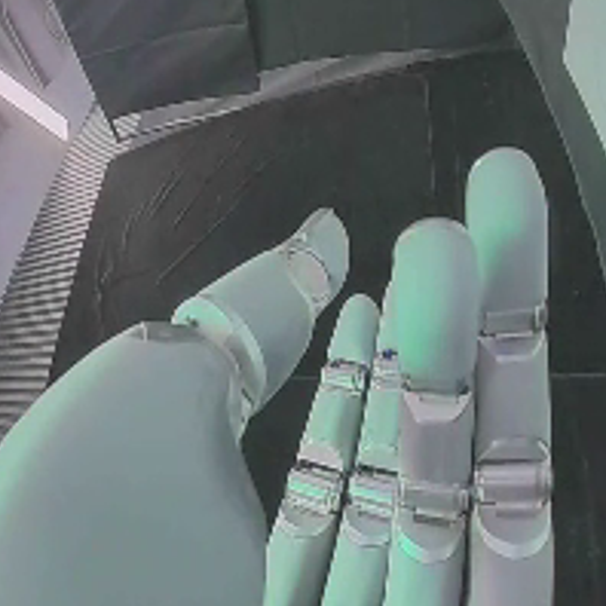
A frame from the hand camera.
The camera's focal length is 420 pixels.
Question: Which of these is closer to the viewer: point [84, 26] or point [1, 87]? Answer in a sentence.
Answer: The closer one is point [84, 26].

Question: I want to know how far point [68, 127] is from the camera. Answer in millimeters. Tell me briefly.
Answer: Roughly 1782 millimetres.

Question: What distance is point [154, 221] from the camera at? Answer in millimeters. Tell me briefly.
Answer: Around 1138 millimetres.

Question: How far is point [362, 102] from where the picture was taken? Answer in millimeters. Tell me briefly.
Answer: Roughly 1142 millimetres.

